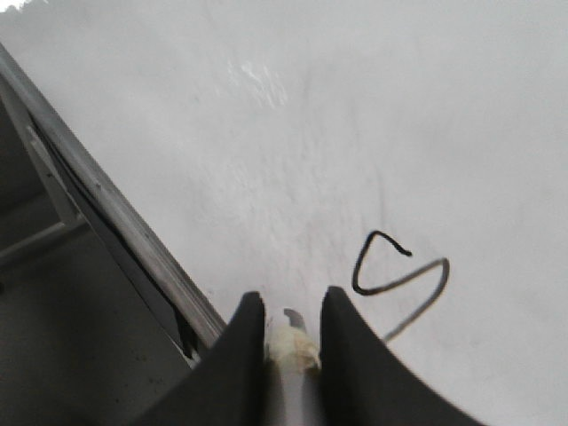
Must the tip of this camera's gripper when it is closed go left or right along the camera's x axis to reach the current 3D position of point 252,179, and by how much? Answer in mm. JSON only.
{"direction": "left", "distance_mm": 23}

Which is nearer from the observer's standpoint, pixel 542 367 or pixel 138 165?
pixel 542 367

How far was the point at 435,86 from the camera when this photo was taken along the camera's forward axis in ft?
0.741

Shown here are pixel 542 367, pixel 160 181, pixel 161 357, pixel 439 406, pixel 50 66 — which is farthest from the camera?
pixel 161 357

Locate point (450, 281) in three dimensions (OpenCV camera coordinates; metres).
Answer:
(0.082, 0.039, 0.220)

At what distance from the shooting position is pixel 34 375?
40.84 inches

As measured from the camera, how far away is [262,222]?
10.73 inches

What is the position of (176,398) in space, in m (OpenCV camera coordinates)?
(-0.017, 0.030, 0.068)

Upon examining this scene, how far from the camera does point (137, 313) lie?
3.815ft

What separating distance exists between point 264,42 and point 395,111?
99 millimetres

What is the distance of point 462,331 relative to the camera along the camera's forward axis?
216mm

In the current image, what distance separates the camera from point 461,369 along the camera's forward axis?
216mm

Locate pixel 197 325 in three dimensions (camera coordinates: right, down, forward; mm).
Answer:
(-59, 80, 287)

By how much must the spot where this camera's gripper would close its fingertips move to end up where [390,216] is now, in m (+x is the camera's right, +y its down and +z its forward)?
(0.055, -0.025, 0.118)

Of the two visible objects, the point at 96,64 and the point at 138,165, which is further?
the point at 96,64

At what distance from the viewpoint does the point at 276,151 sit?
0.270 meters

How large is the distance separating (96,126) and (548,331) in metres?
0.330

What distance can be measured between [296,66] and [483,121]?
0.112 metres

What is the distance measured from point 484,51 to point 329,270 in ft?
0.456

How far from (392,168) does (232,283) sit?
0.126 meters

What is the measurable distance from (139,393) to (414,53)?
1057 mm

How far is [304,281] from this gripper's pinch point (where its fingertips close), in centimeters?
14.2

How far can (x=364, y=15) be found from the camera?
0.245 metres

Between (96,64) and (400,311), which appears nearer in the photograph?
(400,311)

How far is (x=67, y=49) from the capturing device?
36.7 centimetres

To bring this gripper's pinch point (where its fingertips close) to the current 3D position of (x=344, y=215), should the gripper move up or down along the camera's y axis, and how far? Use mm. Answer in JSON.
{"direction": "up", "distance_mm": 25}

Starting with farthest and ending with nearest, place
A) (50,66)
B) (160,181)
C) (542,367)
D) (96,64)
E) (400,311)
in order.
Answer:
(50,66)
(96,64)
(160,181)
(400,311)
(542,367)
